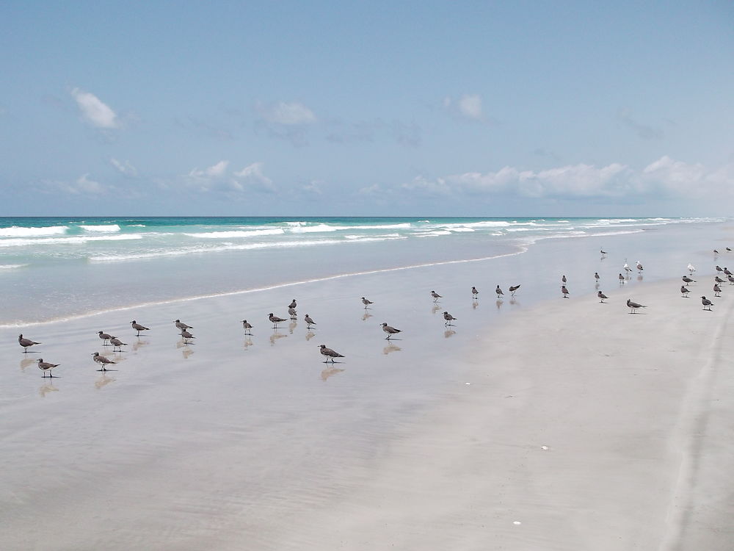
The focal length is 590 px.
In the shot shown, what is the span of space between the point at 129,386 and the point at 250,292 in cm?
888

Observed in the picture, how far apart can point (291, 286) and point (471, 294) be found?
554 centimetres

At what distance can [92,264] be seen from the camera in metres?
24.1

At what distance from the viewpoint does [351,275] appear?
21.3 metres

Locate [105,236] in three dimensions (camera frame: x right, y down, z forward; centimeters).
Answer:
(-2012, -302, 4562)

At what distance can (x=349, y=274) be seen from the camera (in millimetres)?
21766

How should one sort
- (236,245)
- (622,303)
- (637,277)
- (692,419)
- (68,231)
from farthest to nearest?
(68,231)
(236,245)
(637,277)
(622,303)
(692,419)

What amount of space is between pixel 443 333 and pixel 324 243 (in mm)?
29727

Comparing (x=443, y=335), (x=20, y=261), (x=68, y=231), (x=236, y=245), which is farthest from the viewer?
(x=68, y=231)

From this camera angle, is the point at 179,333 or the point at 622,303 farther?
the point at 622,303

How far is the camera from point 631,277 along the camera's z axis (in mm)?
20922

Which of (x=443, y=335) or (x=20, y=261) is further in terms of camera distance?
(x=20, y=261)

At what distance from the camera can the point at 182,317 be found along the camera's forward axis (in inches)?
530

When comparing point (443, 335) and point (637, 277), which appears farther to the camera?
point (637, 277)

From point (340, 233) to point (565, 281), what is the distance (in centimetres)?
3980

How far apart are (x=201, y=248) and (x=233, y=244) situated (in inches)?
199

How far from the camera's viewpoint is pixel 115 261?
25.9m

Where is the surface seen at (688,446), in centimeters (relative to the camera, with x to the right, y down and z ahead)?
(322, 171, 595)

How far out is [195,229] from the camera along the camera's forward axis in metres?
61.2

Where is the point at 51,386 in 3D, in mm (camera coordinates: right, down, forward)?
(-4486, 1583, 8445)

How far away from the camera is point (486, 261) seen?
26.8 metres

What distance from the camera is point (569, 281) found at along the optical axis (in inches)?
782

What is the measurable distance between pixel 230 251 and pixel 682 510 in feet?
98.1
